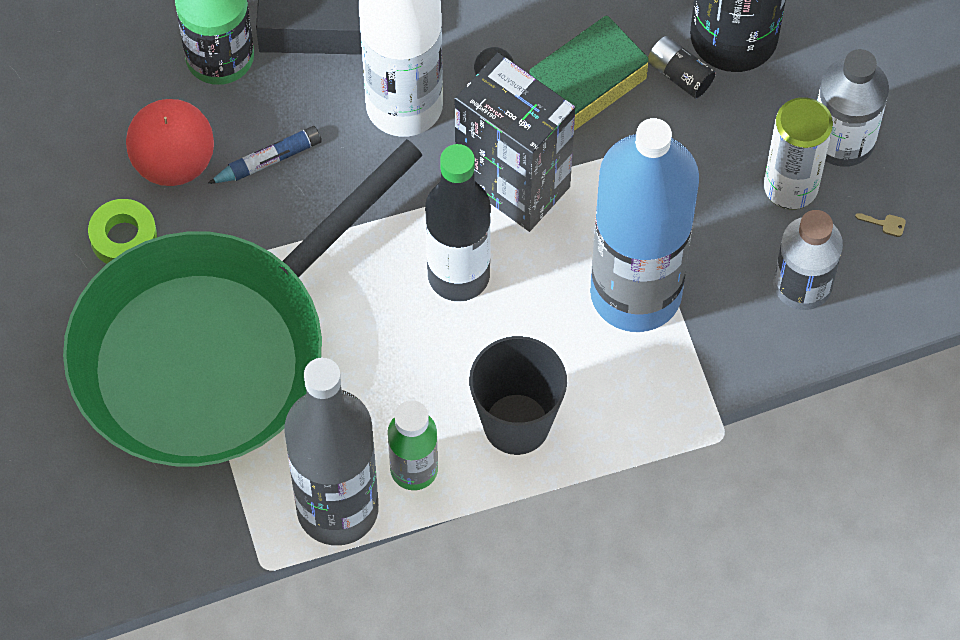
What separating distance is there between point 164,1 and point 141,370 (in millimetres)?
405

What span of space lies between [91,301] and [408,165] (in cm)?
32.4

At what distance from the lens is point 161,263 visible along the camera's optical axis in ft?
9.180

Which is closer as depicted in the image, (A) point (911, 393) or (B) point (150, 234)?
(B) point (150, 234)

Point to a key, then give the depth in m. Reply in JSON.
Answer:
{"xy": [887, 223], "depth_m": 2.838}

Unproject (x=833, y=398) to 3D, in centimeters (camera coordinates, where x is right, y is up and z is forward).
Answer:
(41.3, -9.2, 345.0)

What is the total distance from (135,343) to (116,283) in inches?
2.34

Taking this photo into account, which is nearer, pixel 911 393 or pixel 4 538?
pixel 4 538

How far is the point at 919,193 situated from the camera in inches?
112.45

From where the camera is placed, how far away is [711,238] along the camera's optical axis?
9.302ft

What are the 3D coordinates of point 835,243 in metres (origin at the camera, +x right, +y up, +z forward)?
(0.328, 0.071, 2.723)

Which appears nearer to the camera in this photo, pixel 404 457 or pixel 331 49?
pixel 404 457

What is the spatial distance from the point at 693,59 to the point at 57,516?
0.758 meters

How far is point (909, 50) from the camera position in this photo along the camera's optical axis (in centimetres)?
292.4

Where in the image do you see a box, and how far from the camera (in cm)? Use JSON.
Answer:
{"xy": [516, 139], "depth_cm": 269.7}

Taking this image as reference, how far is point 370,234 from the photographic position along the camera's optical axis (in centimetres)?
283.6

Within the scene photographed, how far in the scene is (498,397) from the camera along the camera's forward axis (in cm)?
275.5

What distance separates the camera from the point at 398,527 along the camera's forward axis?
8.889 ft

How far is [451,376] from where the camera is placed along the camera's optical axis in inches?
109.19
